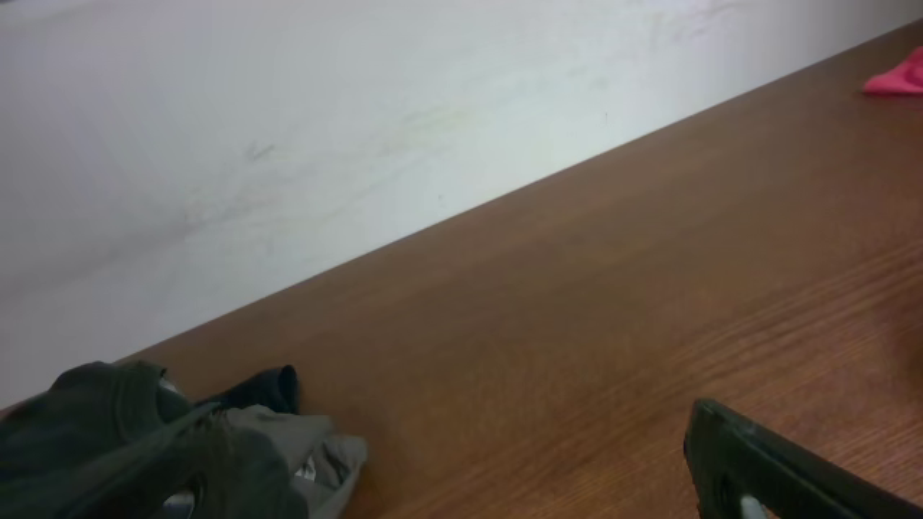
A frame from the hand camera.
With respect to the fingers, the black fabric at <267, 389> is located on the left.
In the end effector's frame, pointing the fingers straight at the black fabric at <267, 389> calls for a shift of 6.6 inches to the left and 8.0 inches down.
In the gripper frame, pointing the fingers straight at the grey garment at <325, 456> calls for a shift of 3.5 inches to the left and 7.0 inches down.
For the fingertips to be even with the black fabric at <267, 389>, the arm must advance 9.4 inches.
